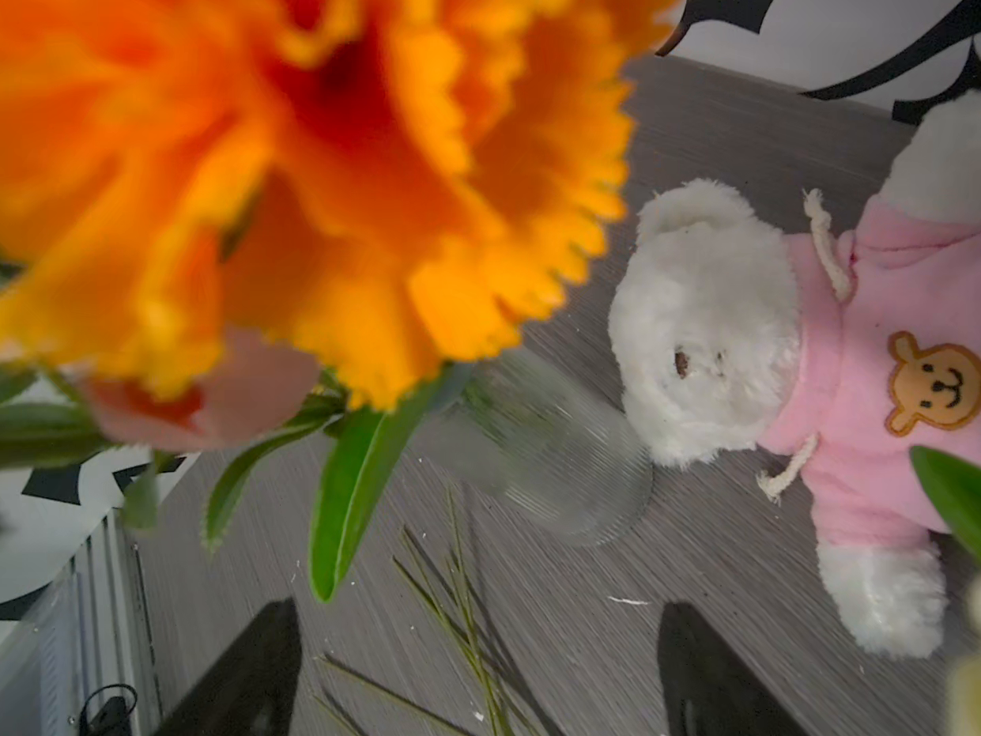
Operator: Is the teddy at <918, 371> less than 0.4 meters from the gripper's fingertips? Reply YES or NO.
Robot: YES
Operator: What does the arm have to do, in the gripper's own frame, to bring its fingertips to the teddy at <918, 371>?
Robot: right by 0.165 meters, then down by 0.023 meters, then forward by 0.120 meters
